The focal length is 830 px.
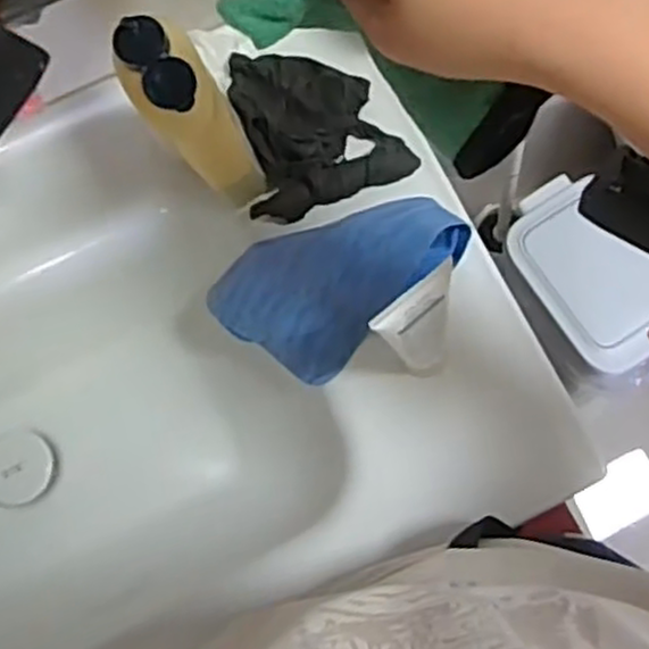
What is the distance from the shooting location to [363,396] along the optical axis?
25.44 inches

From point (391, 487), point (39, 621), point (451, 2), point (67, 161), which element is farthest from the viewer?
point (39, 621)

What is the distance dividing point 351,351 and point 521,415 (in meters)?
0.14

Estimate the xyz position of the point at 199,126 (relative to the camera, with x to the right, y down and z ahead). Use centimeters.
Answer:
(-8.2, -13.2, 56.7)

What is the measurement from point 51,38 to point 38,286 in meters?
0.22

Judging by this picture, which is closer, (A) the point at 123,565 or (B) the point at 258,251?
(B) the point at 258,251

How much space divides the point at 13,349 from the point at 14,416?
0.06 m

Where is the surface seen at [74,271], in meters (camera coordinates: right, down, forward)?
(-0.223, -0.049, 0.783)

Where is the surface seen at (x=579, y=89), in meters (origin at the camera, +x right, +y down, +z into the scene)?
(0.092, -0.085, 0.290)

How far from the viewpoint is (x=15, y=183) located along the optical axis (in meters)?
0.75

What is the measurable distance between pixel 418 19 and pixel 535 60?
47 mm

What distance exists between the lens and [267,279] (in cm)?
65.9

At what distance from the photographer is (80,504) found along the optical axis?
82.4 cm

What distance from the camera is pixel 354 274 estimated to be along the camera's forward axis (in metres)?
0.64

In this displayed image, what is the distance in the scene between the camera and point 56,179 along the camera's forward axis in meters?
0.75

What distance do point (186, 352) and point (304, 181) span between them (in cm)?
21.6

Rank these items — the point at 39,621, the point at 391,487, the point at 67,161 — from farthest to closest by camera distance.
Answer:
the point at 39,621 → the point at 67,161 → the point at 391,487

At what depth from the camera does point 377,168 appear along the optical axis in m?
0.65

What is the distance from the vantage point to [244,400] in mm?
785

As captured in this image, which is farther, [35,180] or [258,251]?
[35,180]

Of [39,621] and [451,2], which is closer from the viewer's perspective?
[451,2]

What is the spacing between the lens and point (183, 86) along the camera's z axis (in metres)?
0.52

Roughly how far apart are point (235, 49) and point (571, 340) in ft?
2.13
